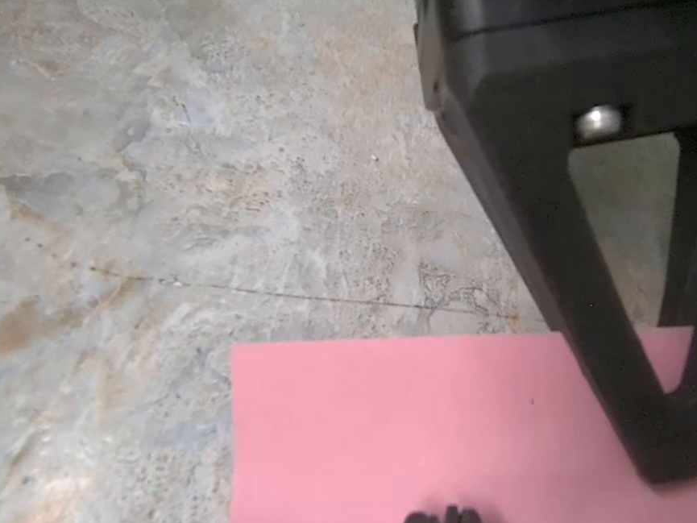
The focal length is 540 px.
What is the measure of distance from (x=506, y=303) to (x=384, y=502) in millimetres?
52

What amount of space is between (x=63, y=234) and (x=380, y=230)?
78mm

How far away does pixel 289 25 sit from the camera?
0.642ft

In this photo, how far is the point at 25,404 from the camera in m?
0.12

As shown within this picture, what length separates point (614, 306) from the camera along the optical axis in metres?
0.08

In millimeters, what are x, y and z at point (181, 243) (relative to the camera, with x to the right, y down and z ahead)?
(-40, -4, 144)

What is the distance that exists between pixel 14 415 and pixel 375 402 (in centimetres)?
7.3

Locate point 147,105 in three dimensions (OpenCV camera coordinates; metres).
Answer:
(-0.058, -0.043, 0.173)

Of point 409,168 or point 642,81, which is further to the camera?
point 409,168

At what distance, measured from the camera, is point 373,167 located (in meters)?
0.15

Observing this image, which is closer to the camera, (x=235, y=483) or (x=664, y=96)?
(x=664, y=96)

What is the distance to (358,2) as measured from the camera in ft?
0.67

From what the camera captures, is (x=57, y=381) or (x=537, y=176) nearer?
(x=537, y=176)

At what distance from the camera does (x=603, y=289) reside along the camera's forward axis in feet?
0.26

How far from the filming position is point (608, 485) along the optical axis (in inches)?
3.79

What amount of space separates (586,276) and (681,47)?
0.107 feet

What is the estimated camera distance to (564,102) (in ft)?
0.23

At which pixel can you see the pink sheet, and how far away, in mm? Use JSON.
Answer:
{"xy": [397, 441], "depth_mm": 104}
